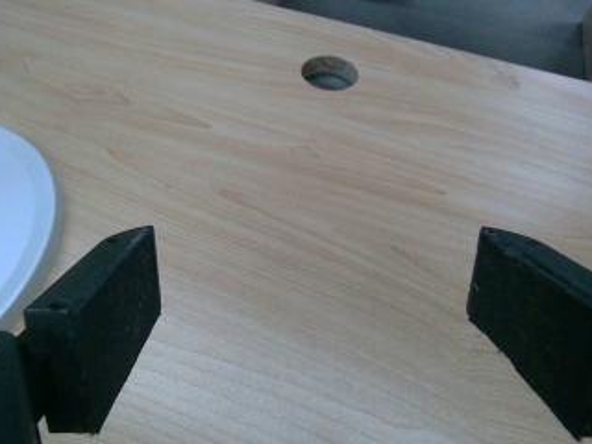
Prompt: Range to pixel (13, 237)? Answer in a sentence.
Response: I'd say 0.221 meters.

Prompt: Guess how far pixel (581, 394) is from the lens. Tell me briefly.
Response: About 0.070 meters from the camera.

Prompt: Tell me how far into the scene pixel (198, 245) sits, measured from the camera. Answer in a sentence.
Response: It's about 0.237 meters away.

